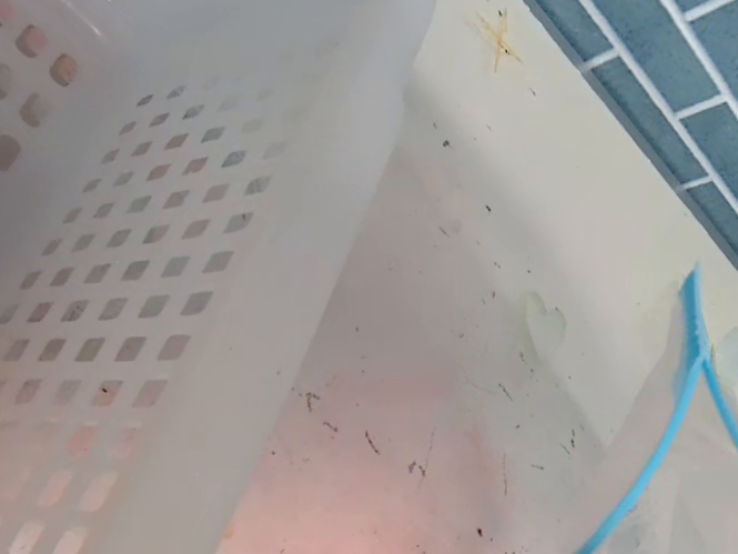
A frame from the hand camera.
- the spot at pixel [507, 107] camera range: 40.0cm
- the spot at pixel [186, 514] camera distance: 14.1cm
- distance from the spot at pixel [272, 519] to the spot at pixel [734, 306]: 40.8cm
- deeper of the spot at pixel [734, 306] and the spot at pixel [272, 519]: The spot at pixel [734, 306]
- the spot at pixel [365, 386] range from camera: 30.4cm
